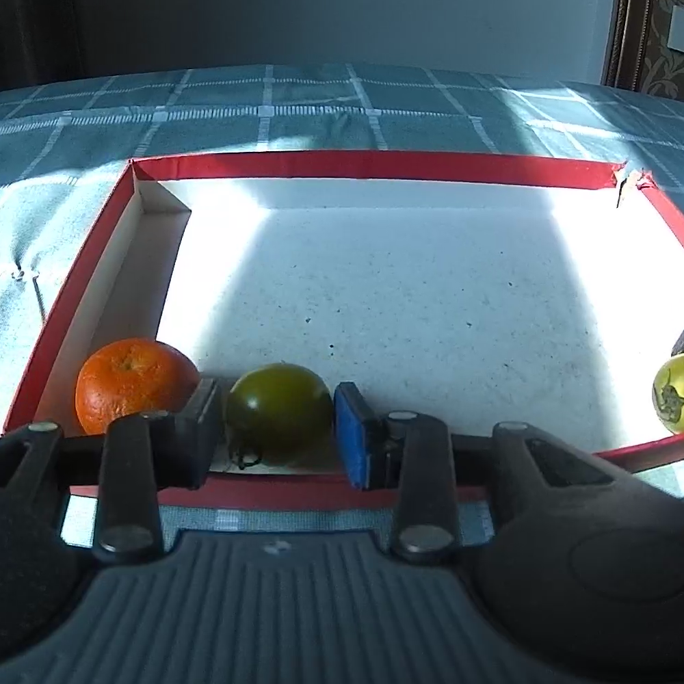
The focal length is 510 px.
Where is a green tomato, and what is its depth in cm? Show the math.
Location: (277, 410)
Edges: (269, 365), (288, 460)
Apparent size = sqrt((288 - 269)^2 + (460 - 365)^2) = 97 px
Real size: about 2.8 cm
Distance = focal length * real size / apparent size = 510 * 2.8 / 97 = 14.7 cm
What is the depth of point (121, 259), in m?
0.252
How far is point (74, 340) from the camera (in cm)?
19.3
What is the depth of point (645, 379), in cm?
18.4
